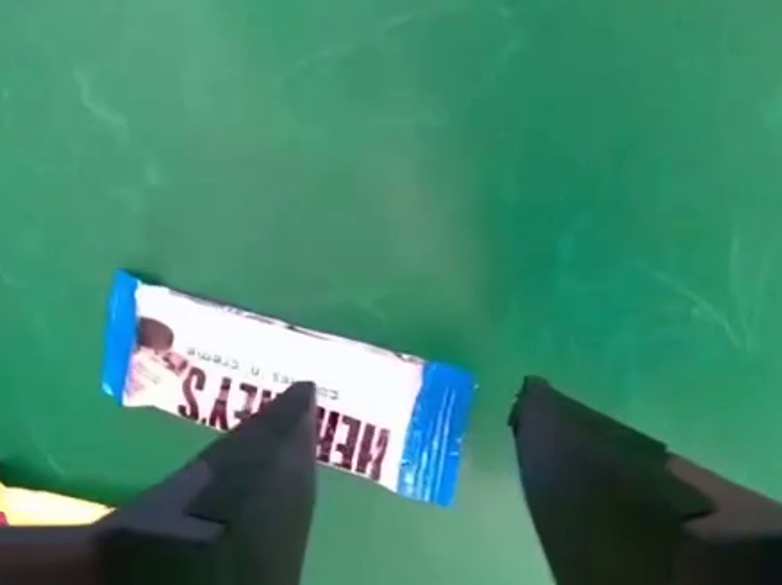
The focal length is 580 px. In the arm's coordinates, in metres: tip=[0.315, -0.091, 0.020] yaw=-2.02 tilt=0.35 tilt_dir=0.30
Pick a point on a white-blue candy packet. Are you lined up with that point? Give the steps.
White-blue candy packet: pixel (288, 355)
Going straight down, the gripper lands at: (438, 376)
Offset right in the image ≈ -0.036 m
Offset up in the image ≈ 0.003 m
Image right, in the arm's axes = (cos(yaw), sin(yaw)) = (cos(-2.02), sin(-2.02)) = (-0.434, -0.901)
Image up, in the arm's axes = (-sin(yaw), cos(yaw)) = (0.901, -0.434)
Move = offset right · image right + offset up · image up = -0.036 · (-0.434, -0.901) + 0.003 · (0.901, -0.434) = (0.018, 0.031) m
Target = tip + move = (0.315, -0.091) + (0.018, 0.031) = (0.333, -0.060) m
Distance to move = √(0.018² + 0.031²) = 0.036 m
Lined up (within 0.02 m)? 0.036 ≥ 0.02, so no
